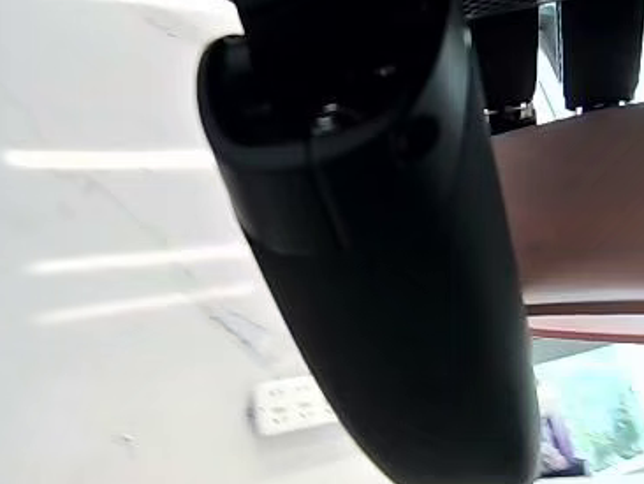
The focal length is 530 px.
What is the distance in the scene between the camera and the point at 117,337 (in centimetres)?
67.9

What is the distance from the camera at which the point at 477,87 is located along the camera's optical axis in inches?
2.00

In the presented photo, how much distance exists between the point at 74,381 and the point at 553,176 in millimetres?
681

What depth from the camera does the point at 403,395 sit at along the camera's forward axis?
0.06 m

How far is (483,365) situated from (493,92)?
0.07m

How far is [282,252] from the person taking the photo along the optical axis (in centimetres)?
5.5

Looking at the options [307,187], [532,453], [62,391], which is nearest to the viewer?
[307,187]

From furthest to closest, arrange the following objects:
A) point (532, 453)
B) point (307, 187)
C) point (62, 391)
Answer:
point (62, 391) → point (532, 453) → point (307, 187)

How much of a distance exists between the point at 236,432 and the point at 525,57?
27.94 inches

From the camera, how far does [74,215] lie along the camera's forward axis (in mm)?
672

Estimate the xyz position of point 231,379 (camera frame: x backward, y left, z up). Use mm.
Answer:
(-744, 124, -189)

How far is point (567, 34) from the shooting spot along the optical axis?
0.12 meters

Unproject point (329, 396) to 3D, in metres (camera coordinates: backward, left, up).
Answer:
(-0.068, -0.001, -0.020)

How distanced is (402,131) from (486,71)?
0.255 feet

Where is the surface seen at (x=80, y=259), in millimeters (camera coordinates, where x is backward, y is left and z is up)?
(-669, 296, -21)

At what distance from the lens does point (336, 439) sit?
2.677 ft

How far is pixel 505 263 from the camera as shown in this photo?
0.06 m

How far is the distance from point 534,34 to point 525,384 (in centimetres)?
8.1

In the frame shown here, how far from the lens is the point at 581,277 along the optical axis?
0.266 ft

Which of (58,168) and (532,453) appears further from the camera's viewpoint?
(58,168)

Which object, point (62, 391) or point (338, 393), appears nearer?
point (338, 393)

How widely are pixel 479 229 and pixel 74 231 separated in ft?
2.28

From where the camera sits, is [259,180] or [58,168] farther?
[58,168]
